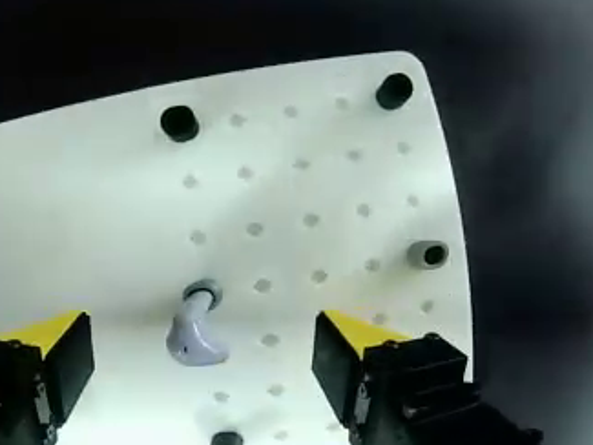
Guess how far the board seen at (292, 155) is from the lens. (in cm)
approximately 14 cm
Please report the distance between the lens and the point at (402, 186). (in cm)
approximately 14 cm
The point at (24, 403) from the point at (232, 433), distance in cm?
approximately 9 cm
